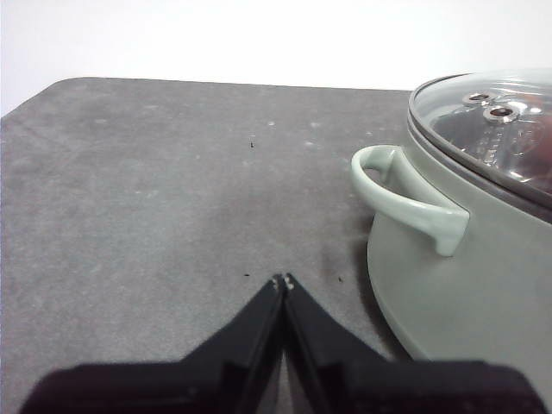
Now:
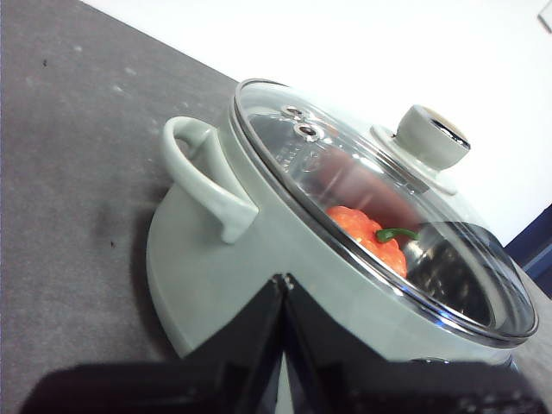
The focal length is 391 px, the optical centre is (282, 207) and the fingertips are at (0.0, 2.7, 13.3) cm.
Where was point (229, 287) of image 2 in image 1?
[464, 302]
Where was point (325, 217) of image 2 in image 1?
out of view
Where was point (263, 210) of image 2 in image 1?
[475, 212]
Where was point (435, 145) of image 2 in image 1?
out of view
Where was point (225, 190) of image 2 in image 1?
[426, 203]
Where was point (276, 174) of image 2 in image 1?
[477, 171]
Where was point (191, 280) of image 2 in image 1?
[420, 301]
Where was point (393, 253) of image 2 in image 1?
out of view
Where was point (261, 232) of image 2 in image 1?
[481, 236]
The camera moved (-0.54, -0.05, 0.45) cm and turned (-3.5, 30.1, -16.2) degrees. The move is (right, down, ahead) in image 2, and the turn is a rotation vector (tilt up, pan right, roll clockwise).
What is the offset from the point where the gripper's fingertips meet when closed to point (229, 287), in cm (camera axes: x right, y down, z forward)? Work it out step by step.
Same point in image 1: (464, 302)
Lens distortion: small
With the camera's turn undone = (464, 302) rotated by (3.5, -30.1, 16.2) degrees = (222, 286)
Parallax in x = 222 - 229 = -7 px, too small to triangulate
Depth by eye ≈ 19.7 cm
Right of the camera = (x - centre x) * depth / focal length = (229 - 282) * 19.7 / 391 = -2.7 cm
Down from the camera = (y - centre y) * depth / focal length = (287 - 207) * 19.7 / 391 = 4.0 cm
Offset = (right, down, depth) - fingertips = (-2.7, 4.0, 19.7) - (0.0, 2.7, 13.3) = (-2.7, 1.3, 6.4) cm
Is that point where the fingertips would close? no
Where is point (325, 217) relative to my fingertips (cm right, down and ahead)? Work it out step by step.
Same point in image 1: out of view, so can't triangulate
Depth by eye ≈ 17.0 cm
Right of the camera = (x - centre x) * depth / focal length = (325 - 282) * 17.0 / 391 = 1.9 cm
Down from the camera = (y - centre y) * depth / focal length = (217 - 207) * 17.0 / 391 = 0.4 cm
Offset = (right, down, depth) - fingertips = (1.9, 0.4, 17.0) - (0.0, 2.7, 13.3) = (1.9, -2.3, 3.7) cm
Is that point where the fingertips would close? no
